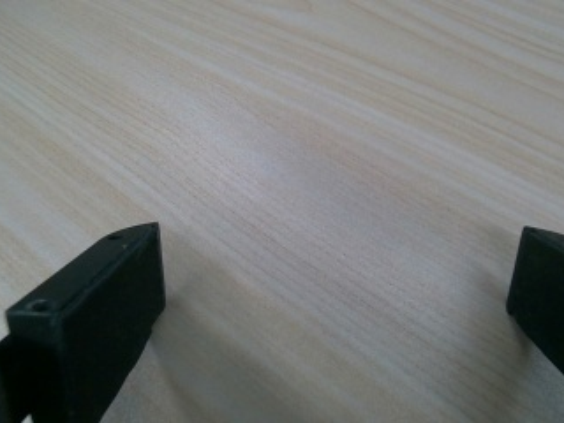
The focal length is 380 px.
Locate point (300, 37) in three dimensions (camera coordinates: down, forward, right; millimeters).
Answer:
(-67, 147, 7)

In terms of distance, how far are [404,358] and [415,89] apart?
0.091 metres

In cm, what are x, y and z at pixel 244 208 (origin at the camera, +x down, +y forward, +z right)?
(-0.1, 11.4, -1.1)

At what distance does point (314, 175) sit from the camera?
11.9 cm

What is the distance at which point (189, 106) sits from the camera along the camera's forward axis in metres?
0.133

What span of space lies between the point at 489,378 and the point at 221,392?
0.214 ft

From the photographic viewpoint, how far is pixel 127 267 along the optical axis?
0.070 metres

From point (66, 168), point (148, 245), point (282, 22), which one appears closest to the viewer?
point (148, 245)

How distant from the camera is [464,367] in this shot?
9.2cm

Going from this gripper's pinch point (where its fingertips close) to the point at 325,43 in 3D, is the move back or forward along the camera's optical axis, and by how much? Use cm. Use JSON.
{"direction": "forward", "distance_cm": 3.4}

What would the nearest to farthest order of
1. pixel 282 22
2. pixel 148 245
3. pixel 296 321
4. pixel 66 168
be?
pixel 148 245
pixel 296 321
pixel 66 168
pixel 282 22

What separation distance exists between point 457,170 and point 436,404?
0.068 metres

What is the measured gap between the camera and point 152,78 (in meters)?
0.140

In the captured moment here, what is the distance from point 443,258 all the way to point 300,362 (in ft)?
0.159

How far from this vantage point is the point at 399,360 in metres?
0.094

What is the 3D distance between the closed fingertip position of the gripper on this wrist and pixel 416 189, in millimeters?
31

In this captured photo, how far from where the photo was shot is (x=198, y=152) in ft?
0.407

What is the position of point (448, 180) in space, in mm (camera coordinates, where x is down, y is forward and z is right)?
(-10, 116, 52)

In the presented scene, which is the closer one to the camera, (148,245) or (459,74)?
(148,245)

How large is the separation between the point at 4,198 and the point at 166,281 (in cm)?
5.9

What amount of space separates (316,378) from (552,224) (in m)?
0.081

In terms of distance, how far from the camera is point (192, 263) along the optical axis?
107mm

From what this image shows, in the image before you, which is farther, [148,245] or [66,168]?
[66,168]

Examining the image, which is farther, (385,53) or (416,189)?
(385,53)

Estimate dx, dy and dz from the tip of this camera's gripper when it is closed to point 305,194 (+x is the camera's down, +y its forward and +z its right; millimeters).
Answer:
(-12, 4, -6)

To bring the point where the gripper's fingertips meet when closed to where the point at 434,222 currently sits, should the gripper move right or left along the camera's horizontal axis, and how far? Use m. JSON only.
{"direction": "right", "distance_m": 0.031}

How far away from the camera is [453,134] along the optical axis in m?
0.124
